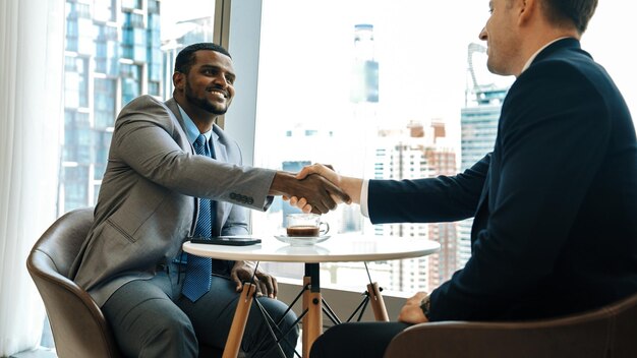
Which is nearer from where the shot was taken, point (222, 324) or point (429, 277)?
point (222, 324)

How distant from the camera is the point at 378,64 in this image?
3275 millimetres

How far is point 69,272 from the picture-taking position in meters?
2.37

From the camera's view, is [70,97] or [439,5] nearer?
[439,5]

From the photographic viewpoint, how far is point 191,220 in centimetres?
245

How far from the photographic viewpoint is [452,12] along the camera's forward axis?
303cm

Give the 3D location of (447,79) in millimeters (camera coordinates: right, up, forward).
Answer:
(555, 428, 3070)

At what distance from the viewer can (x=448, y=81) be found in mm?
3066

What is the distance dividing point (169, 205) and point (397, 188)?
77cm

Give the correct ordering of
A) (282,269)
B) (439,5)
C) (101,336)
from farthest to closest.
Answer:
(282,269) → (439,5) → (101,336)

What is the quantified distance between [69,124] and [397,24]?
187 cm

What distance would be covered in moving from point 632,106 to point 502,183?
1384mm

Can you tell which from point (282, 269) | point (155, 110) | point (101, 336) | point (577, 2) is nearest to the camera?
point (577, 2)

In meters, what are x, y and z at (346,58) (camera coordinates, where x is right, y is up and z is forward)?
(0.13, 0.58, 3.40)

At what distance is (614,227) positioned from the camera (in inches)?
56.2

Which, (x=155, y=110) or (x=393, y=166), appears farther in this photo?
(x=393, y=166)

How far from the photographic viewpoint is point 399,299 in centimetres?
316

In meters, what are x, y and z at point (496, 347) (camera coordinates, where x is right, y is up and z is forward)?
(0.34, -0.32, 1.37)

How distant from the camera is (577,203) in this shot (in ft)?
4.50

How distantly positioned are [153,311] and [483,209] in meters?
1.04

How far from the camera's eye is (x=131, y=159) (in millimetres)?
2373

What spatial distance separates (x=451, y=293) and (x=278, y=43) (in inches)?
95.0

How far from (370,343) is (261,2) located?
2.41 metres
